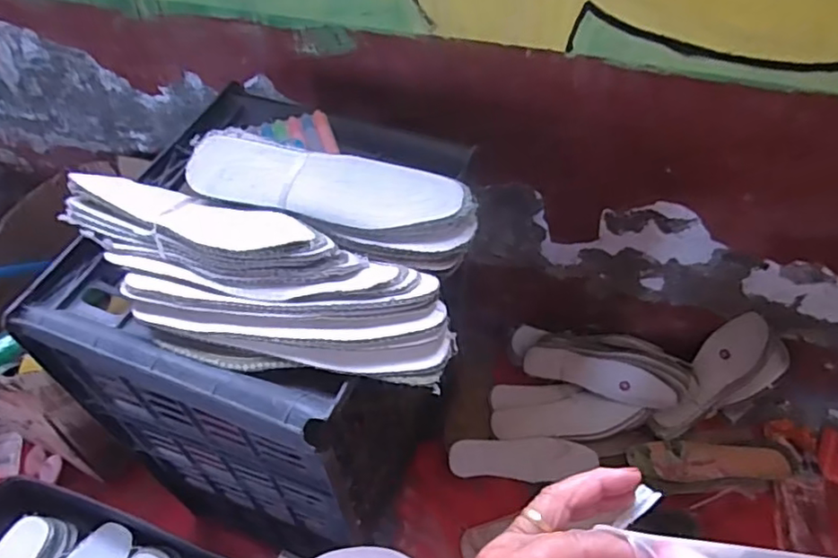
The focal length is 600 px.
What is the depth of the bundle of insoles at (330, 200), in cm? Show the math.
Endpoints: (185, 167), (475, 231)
True span ~ 23.9 cm
Span in pixels = sqrt((475 - 185)**2 + (231 - 167)**2) = 297 px
Depth = focal length * true span / span in pixels = 600 * 23.9 / 297 = 48.3 cm
